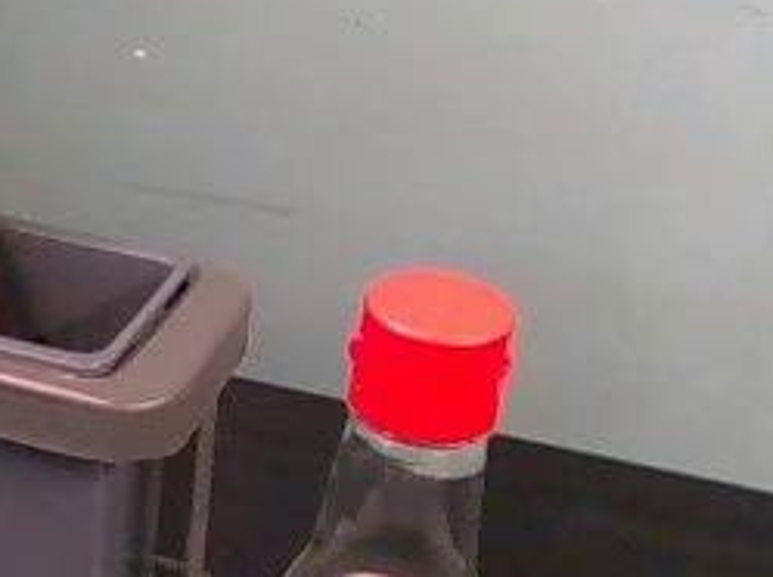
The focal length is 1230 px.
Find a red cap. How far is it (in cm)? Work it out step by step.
Location: (429, 352)
Edge pixels: (351, 351), (509, 365)
Span in pixels = √((509 - 351)² + (365 - 351)²) = 159 px
Physical span ≈ 2.9 cm
Distance from the camera = focal length × physical span / span in pixels = 1230 × 2.9 / 159 = 22.4 cm
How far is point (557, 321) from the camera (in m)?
0.812
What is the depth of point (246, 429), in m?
0.493
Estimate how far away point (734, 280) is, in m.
0.770
